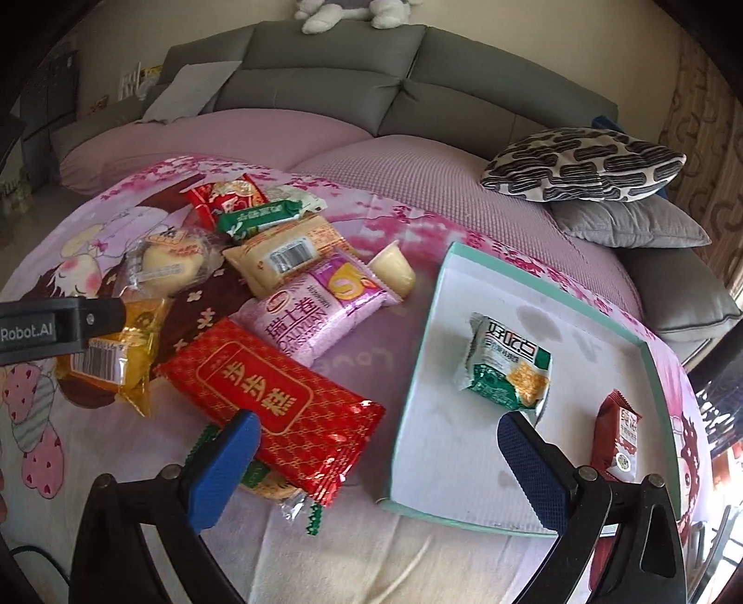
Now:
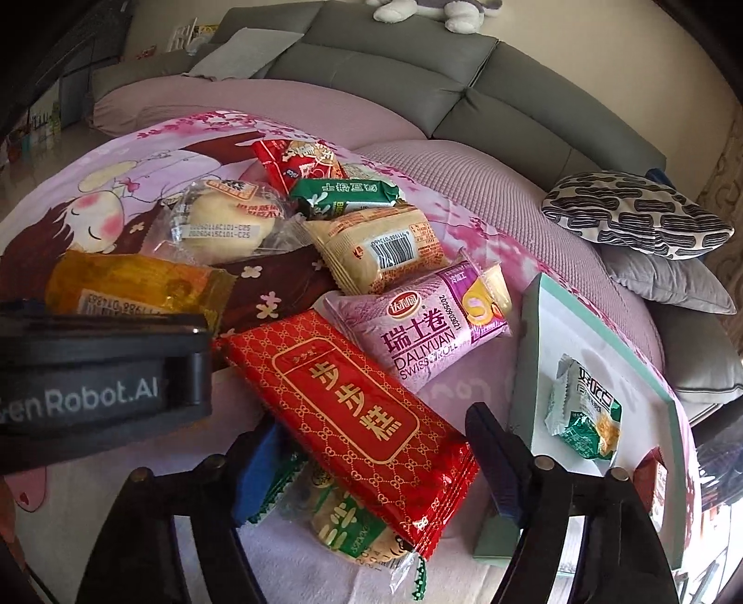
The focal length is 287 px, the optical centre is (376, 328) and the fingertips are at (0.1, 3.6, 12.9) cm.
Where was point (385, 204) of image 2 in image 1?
[290, 219]
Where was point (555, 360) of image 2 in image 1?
[468, 320]
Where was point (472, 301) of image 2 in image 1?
[338, 282]
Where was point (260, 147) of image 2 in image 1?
[192, 194]
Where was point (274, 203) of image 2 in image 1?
[195, 243]
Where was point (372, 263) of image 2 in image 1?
[271, 271]
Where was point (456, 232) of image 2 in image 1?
[375, 224]
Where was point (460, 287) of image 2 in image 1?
[326, 275]
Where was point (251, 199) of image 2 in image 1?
[181, 242]
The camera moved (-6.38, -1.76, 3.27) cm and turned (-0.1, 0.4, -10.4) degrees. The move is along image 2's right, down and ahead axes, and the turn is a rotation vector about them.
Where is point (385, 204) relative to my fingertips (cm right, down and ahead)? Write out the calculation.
In image 1: (290, 219)
Lens distortion: too large to triangulate
Depth ≈ 19.0 cm
Right of the camera ≈ 0.6 cm
Down from the camera ≈ -8.8 cm
From the fingertips = (right, down, depth) - fingertips = (0.6, -8.8, 19.0) - (0.1, 3.6, 12.9) = (0.5, -12.4, 6.1) cm
Between the fingers? no
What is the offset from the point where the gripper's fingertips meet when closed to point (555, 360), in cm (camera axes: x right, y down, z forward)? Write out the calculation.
In image 1: (468, 320)
Lens distortion: too large to triangulate
Depth ≈ 20.1 cm
Right of the camera ≈ 14.7 cm
Down from the camera ≈ 2.7 cm
From the fingertips = (right, down, depth) - fingertips = (14.7, 2.7, 20.1) - (0.1, 3.6, 12.9) = (14.6, -0.9, 7.2) cm
Between the fingers? no
